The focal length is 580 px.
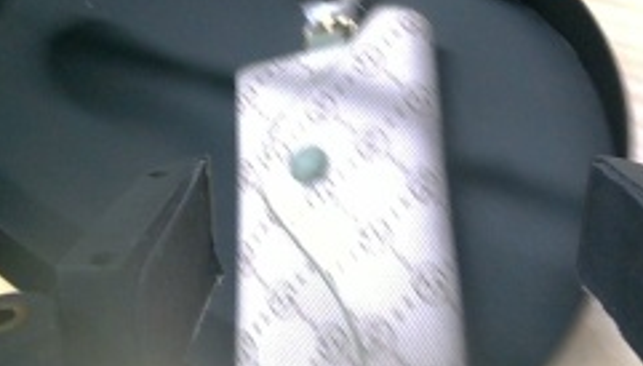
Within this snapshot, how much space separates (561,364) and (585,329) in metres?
0.011

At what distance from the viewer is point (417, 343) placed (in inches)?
5.49

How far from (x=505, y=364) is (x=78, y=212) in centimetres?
15.9

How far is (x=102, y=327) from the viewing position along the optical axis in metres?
0.069

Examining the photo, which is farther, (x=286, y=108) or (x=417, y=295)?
(x=286, y=108)

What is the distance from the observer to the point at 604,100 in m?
0.152

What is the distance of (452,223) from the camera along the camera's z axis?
0.163m

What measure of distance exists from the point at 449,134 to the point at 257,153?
56 mm

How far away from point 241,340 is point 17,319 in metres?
0.096

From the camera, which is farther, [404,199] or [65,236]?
[65,236]

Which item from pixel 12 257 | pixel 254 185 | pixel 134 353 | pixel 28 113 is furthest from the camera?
pixel 28 113

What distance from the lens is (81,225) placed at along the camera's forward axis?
218 mm

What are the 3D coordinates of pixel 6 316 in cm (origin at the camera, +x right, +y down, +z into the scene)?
(-3.5, 1.5, 6.7)

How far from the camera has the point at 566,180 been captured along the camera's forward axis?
154 mm

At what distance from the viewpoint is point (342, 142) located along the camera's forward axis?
0.156m

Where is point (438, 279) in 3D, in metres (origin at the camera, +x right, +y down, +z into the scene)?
(0.029, 0.023, 0.142)

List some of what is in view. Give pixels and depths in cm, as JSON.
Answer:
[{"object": "key pouch", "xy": [350, 212], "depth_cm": 15.0}]

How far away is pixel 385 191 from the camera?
148 millimetres
